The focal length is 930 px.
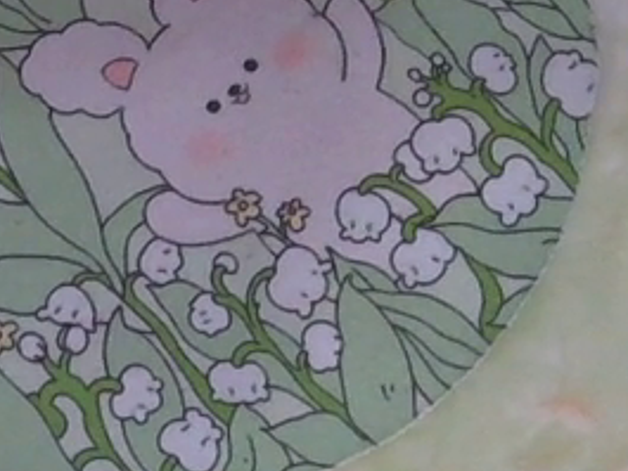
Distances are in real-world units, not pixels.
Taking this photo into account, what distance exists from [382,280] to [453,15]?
2.20 inches

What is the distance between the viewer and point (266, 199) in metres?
0.189

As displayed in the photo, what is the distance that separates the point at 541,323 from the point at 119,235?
8.8cm

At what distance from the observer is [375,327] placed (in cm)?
19.0

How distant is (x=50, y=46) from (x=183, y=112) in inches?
1.22

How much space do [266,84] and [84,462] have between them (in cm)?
8.6

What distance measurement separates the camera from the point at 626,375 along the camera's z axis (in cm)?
19.9

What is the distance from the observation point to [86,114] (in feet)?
0.609

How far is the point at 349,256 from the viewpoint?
190 millimetres

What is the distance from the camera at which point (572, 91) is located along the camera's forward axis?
0.647 feet

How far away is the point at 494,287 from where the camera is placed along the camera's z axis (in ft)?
0.634

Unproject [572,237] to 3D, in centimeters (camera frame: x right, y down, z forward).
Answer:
(5.2, 0.0, 19.7)

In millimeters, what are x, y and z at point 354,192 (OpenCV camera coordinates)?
(8, -9, 191)

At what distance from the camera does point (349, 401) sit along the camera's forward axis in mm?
190

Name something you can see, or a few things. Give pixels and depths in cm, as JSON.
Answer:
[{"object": "round bunny-print coaster", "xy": [171, 72], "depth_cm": 18.8}]
